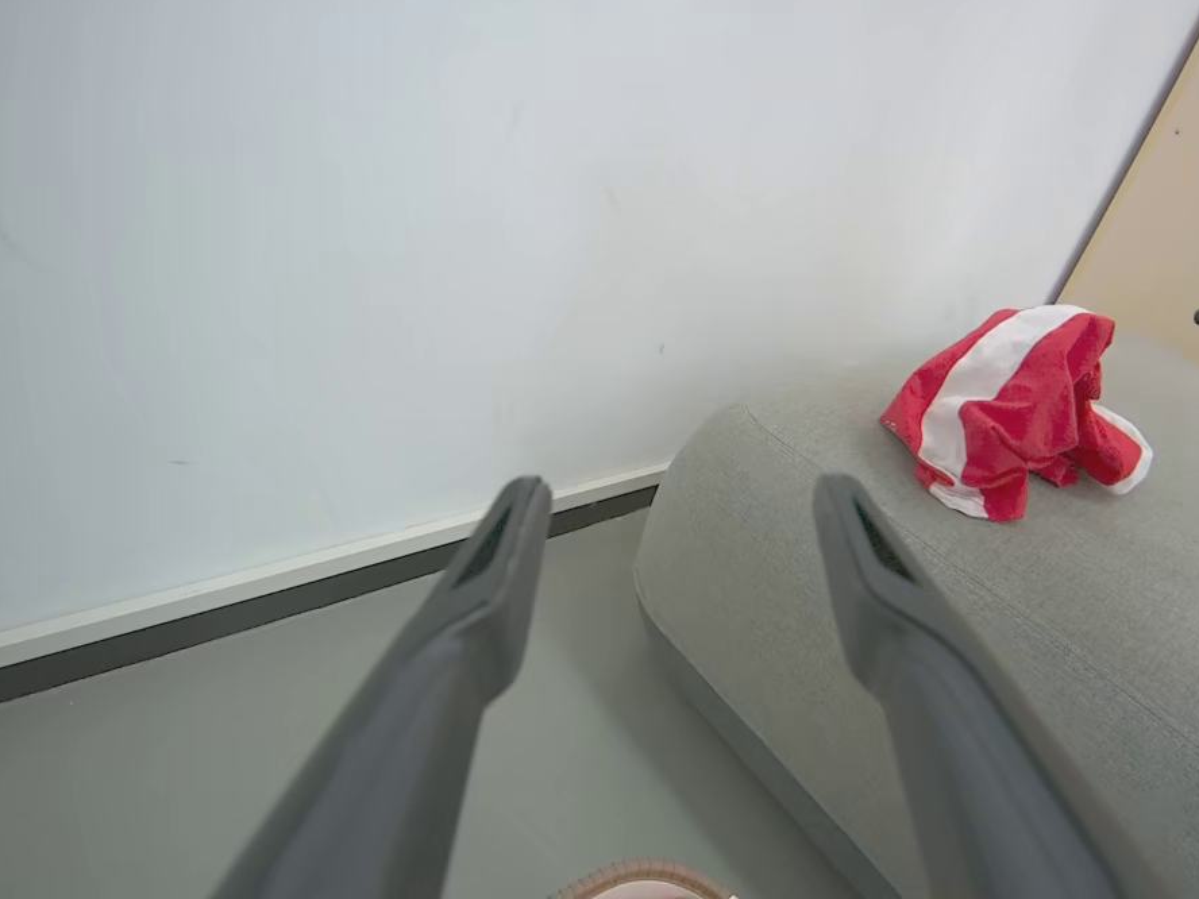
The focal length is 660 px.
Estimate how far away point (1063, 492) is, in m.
0.484
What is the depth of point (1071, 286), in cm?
154.5
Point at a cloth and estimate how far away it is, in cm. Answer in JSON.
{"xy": [997, 417], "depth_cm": 42.9}
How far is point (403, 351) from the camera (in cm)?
57.7
